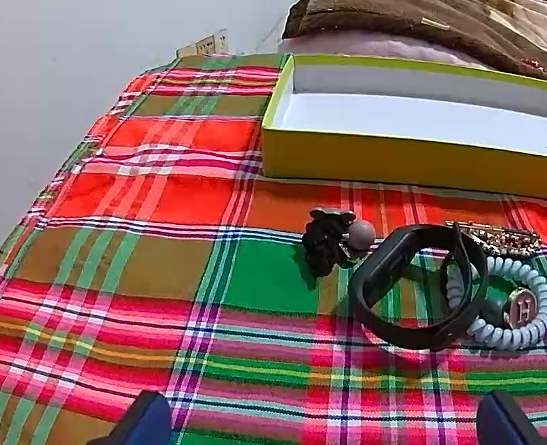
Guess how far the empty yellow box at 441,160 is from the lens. 23.9cm
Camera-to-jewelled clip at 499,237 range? 20.6cm
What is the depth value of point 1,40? 69.3cm
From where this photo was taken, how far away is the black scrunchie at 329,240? 20.4cm
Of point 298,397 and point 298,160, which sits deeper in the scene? Point 298,160
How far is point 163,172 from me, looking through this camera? 27.5cm
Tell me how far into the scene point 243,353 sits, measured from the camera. 17.2cm
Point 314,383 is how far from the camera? 15.9cm
